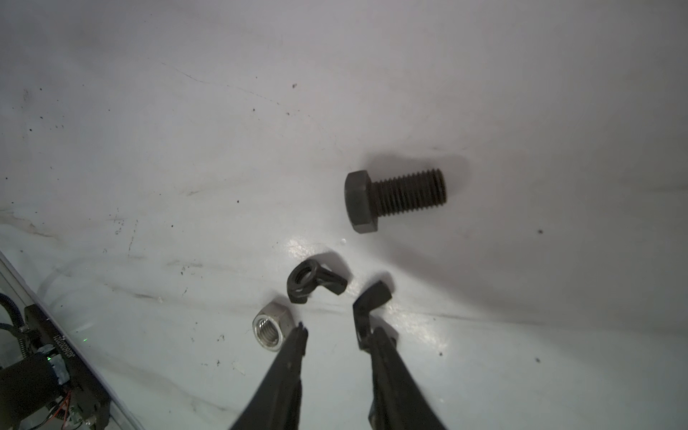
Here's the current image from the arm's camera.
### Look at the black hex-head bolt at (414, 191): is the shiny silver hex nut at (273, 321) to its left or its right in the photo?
left

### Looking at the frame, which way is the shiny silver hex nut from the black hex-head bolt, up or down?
down

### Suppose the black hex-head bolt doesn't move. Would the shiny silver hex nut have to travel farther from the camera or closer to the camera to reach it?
closer

